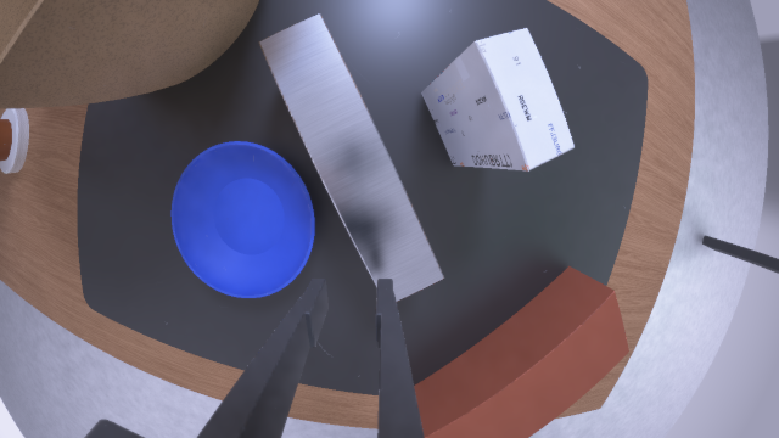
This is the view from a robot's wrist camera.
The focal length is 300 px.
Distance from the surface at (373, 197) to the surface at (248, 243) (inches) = 5.0
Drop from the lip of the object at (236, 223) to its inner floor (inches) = 1.0
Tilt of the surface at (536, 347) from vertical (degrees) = 0
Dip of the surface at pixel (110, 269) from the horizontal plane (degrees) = 0
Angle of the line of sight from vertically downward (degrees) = 13
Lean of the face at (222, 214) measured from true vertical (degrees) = 90
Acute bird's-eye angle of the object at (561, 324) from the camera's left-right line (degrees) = 37
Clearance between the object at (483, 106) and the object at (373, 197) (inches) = 2.0
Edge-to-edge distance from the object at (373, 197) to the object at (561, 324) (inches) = 4.7
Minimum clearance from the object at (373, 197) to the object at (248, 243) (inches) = 0.7
